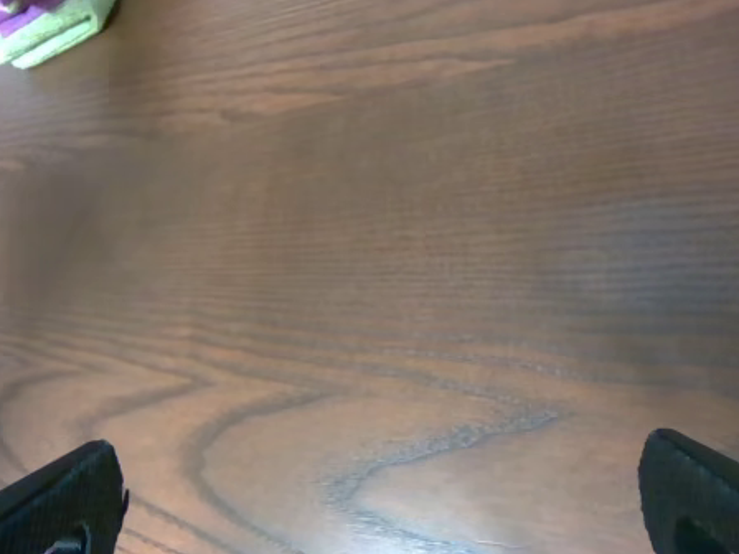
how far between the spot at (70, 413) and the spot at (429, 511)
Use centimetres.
Looks like 25.5 cm.

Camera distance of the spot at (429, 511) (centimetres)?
22.4 cm.

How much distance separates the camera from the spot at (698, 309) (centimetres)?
The camera is 20.4 cm from the spot at (698, 309).

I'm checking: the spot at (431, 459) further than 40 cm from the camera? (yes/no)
No

